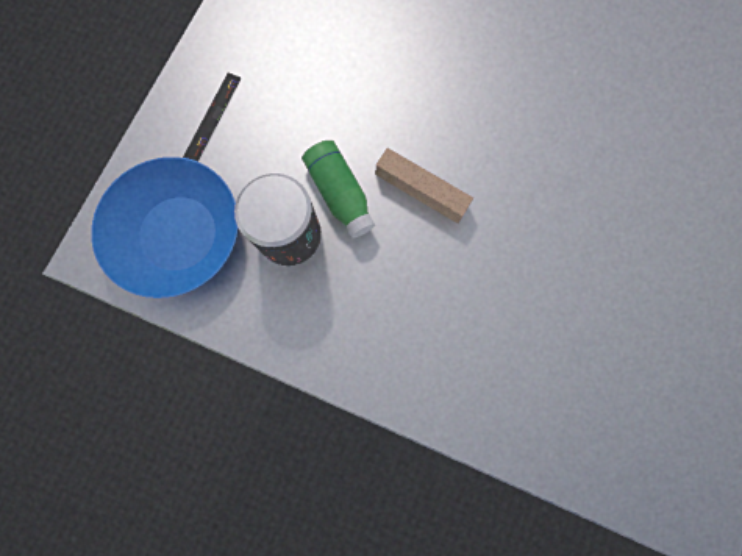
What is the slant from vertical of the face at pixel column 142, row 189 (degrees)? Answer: 45
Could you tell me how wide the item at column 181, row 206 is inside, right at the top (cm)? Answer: 15
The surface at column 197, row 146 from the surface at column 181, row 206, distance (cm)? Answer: 8
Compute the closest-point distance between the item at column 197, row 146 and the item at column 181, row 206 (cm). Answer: 3
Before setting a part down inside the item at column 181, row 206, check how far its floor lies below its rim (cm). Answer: 4
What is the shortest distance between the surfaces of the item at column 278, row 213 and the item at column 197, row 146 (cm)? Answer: 11
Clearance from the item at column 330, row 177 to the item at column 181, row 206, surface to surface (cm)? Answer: 9
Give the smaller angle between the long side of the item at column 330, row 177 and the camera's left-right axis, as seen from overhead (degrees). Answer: 61
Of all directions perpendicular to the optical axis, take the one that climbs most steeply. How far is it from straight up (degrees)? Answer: 81
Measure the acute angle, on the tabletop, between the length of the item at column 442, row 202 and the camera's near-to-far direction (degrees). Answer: 57
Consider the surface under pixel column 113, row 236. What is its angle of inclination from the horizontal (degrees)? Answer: 47
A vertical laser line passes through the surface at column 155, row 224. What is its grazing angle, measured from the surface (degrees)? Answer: 90
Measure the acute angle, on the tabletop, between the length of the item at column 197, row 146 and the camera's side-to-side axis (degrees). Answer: 68
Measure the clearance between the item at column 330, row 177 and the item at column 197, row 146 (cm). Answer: 12
